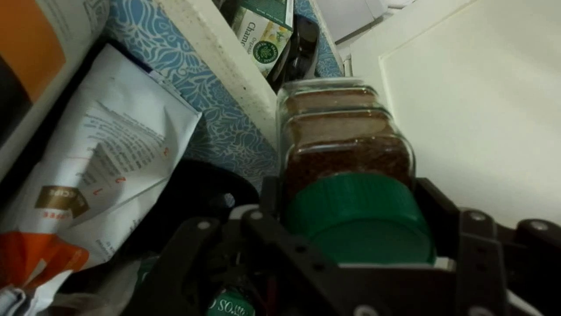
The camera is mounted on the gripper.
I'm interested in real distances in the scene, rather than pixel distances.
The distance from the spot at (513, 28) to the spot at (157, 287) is 410 mm.
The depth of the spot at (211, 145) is 256 mm.
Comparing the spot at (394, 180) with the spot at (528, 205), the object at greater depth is the spot at (528, 205).
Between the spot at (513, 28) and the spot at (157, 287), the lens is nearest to the spot at (157, 287).
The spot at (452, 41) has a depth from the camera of 384 mm.
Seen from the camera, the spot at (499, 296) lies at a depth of 74 mm.
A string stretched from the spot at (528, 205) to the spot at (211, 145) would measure 251 mm.
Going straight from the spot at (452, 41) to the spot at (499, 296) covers 387 mm.
